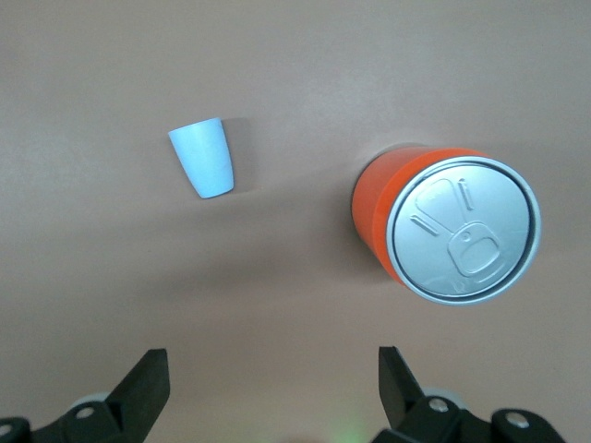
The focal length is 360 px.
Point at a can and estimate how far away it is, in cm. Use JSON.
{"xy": [448, 219], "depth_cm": 37.8}
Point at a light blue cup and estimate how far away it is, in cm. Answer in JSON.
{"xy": [199, 143], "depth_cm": 50.1}
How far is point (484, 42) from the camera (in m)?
0.530
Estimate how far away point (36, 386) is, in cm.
66.8
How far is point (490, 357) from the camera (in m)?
0.640
